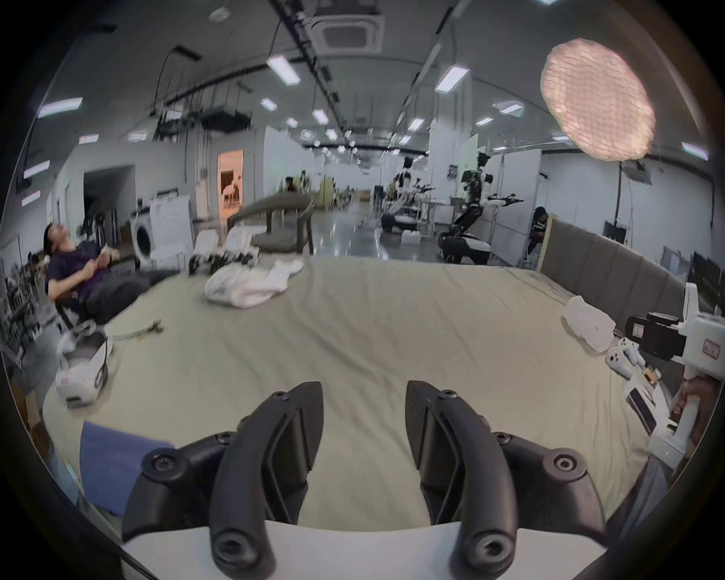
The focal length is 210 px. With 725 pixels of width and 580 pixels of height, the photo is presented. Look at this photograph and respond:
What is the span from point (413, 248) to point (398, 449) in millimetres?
3206

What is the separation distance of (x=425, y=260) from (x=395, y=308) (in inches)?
90.30

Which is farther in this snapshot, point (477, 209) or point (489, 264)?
point (489, 264)

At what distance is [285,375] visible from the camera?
1.202 feet

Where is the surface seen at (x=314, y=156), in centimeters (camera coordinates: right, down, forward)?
(-171.0, -471.0, 649.2)

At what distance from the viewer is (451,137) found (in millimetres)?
4619

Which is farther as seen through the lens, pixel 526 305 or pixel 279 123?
pixel 279 123

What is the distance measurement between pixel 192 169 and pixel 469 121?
863.0cm

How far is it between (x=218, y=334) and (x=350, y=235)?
369.5 cm

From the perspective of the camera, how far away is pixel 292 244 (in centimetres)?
131.6

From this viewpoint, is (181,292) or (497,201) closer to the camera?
(181,292)

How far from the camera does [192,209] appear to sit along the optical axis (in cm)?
533.9

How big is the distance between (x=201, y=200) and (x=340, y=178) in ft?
16.028

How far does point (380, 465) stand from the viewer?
0.747 feet

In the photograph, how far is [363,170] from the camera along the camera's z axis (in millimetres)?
6681

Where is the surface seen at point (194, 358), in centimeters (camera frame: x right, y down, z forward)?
(-37.1, 15.1, 36.2)

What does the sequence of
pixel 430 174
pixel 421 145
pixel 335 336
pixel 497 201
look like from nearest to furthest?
pixel 335 336
pixel 497 201
pixel 430 174
pixel 421 145

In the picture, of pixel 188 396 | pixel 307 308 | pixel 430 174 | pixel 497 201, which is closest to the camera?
pixel 188 396

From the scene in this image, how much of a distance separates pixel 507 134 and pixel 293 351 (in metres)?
9.661

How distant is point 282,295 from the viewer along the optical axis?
650 millimetres

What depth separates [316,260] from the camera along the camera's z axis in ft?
3.184

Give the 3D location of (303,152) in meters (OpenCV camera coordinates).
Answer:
(-2.090, -4.844, 6.350)

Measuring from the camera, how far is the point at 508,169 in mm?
2502
